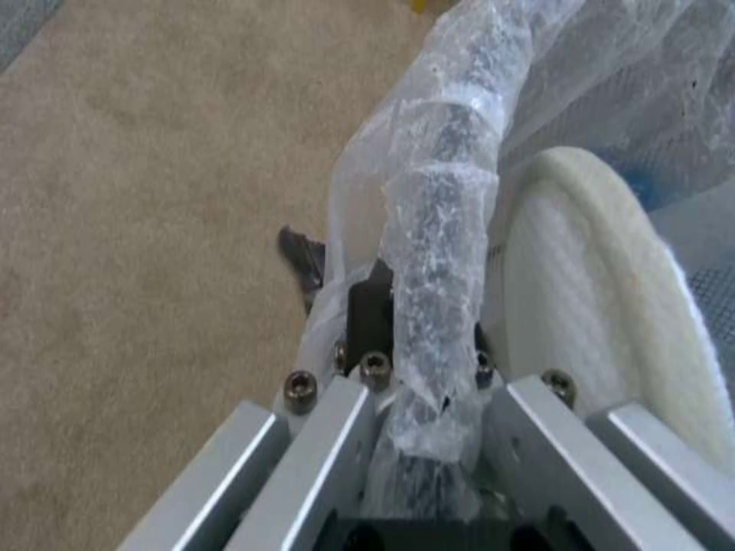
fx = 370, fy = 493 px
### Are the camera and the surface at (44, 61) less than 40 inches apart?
Yep

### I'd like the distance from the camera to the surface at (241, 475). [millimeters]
72 millimeters

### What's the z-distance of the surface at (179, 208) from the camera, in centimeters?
50.3 centimeters

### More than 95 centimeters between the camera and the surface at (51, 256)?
Nope

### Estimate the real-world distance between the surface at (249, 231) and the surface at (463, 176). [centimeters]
46.4 centimeters

